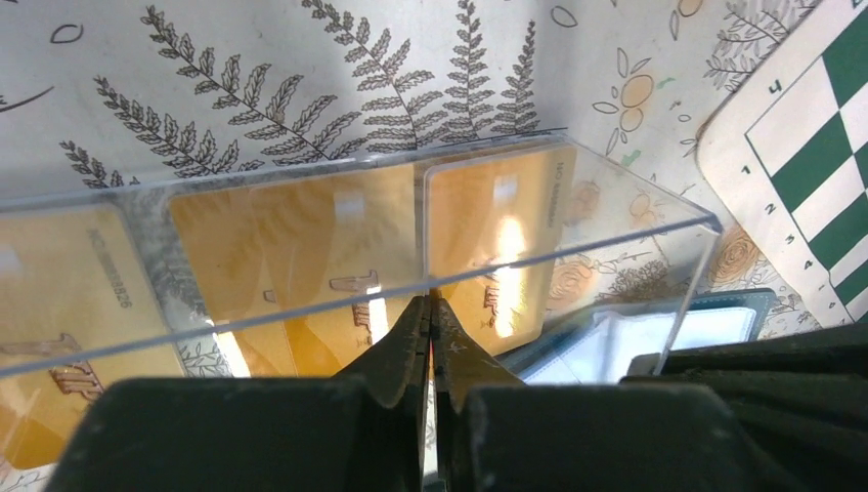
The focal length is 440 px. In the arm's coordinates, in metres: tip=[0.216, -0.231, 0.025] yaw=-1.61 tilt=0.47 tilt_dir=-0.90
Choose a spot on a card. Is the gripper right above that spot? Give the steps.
Card: pixel (80, 304)
Where the gripper would land: (418, 285)
Offset right in the picture ≈ -0.098 m
Offset up in the picture ≈ 0.019 m (measured in the arm's xy plane; from this camera angle, the point appears below the landing spot)
Picture right, in the arm's axes = (cos(yaw), sin(yaw)) = (cos(-1.61), sin(-1.61)) = (-0.039, -0.999)
Picture up, in the arm's axes = (-sin(yaw), cos(yaw)) = (0.999, -0.039)
Move = offset right × picture right + offset up × picture up = -0.098 × (-0.039, -0.999) + 0.019 × (0.999, -0.039) = (0.023, 0.097) m
Target = tip + move = (0.216, -0.231) + (0.023, 0.097) = (0.239, -0.134) m
Distance to move = √(0.023² + 0.097²) = 0.100 m
Lined up (within 0.02 m)? 0.100 ≥ 0.02, so no
